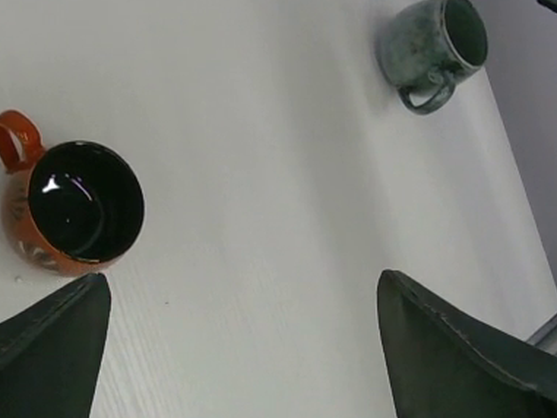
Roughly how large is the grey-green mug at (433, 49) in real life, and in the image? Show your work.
Real size ~ 11.3 cm
Edge pixels: (390, 80), (480, 16)
Size in the image = sqrt((480 - 390)**2 + (80 - 16)**2) = 110 px
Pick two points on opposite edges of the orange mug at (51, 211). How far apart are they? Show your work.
Real size ~ 7.7 cm
Edge pixels: (31, 262), (80, 140)
Size in the image = sqrt((80 - 31)**2 + (262 - 140)**2) = 131 px
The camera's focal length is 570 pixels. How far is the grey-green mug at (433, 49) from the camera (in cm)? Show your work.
Depth = focal length * real size / size in the image = 570 * 11.3 / 110 = 58.6 cm
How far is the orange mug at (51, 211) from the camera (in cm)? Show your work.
Depth = focal length * real size / size in the image = 570 * 7.7 / 131 = 33.5 cm
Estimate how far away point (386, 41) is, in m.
0.594
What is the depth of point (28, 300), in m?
0.359
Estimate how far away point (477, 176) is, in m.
0.686
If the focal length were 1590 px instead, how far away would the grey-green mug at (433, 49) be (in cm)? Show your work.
Depth = focal length * real size / size in the image = 1590 * 11.3 / 110 = 163.3 cm
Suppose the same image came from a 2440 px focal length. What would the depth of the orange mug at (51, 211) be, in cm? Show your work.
Depth = focal length * real size / size in the image = 2440 * 7.7 / 131 = 143.4 cm
